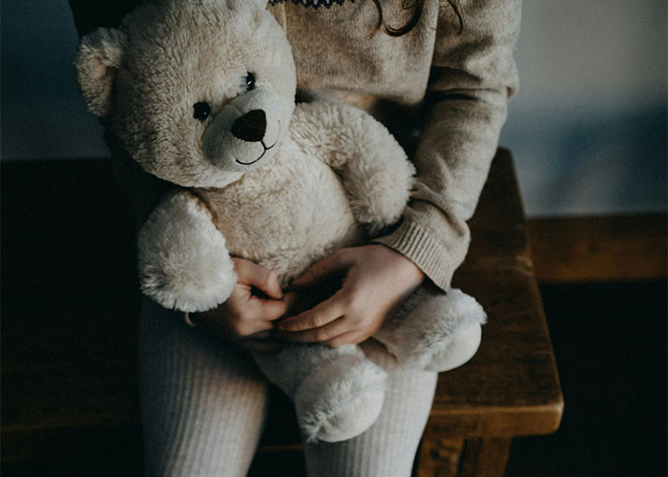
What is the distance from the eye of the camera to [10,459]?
2.16 ft

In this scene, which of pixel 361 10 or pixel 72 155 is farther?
pixel 72 155

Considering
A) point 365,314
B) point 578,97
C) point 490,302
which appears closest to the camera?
point 365,314

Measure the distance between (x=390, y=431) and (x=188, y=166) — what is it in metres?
0.35

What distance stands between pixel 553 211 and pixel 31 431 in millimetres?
1061

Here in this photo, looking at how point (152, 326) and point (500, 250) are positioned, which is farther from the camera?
point (500, 250)

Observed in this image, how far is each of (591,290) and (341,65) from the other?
89 cm

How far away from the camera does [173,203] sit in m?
0.51

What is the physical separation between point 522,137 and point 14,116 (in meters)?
0.97

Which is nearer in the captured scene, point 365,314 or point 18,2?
point 365,314

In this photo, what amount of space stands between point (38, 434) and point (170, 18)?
0.53 meters

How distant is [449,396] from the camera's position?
2.09ft

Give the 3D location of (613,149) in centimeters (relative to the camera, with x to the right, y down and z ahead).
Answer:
(57, -18, 104)

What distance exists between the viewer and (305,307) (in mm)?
563

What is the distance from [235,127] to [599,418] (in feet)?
3.19

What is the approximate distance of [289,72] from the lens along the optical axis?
458 mm

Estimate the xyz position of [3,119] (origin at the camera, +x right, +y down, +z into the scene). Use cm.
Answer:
(-62, -22, 96)

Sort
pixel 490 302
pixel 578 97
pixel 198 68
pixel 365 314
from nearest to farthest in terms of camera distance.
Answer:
1. pixel 198 68
2. pixel 365 314
3. pixel 490 302
4. pixel 578 97

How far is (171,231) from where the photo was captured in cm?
49

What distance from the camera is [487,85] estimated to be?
0.64 m

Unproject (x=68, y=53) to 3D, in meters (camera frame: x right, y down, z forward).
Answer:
(-0.45, -0.31, 0.86)

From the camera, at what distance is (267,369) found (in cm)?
57

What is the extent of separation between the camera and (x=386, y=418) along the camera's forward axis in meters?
0.56
